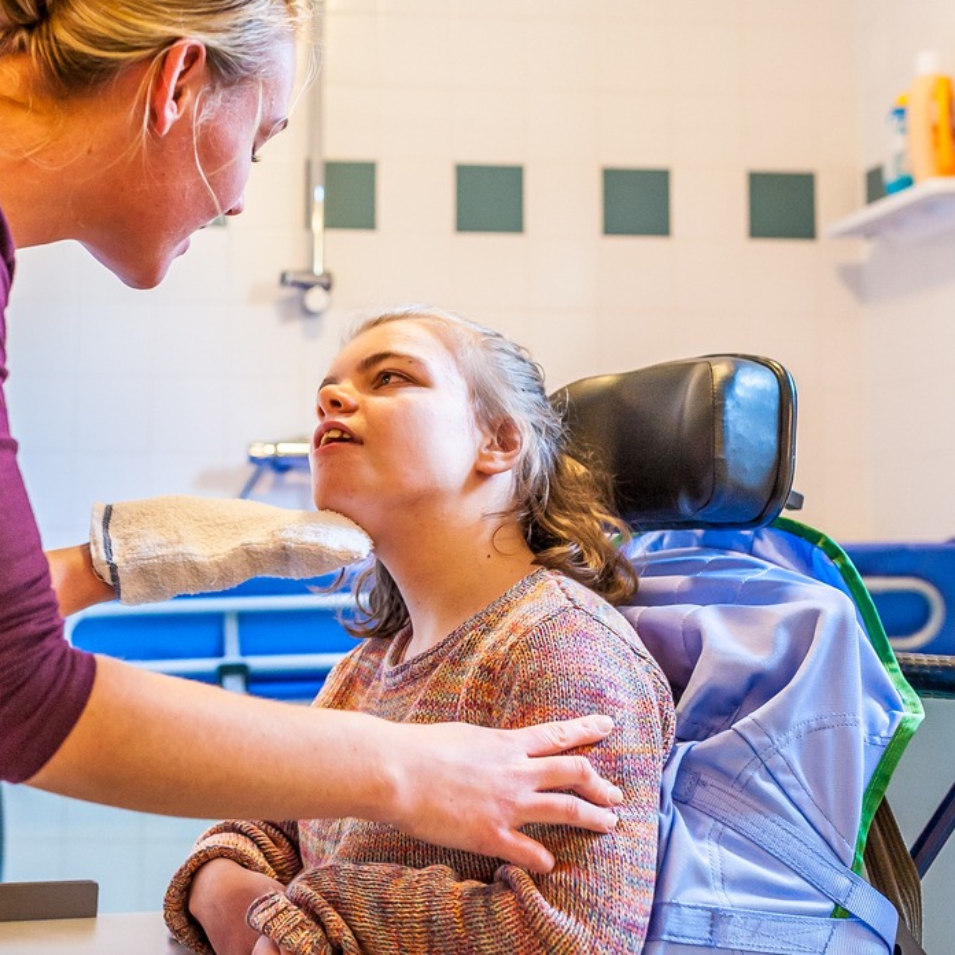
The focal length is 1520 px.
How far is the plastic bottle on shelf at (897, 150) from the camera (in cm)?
318.6
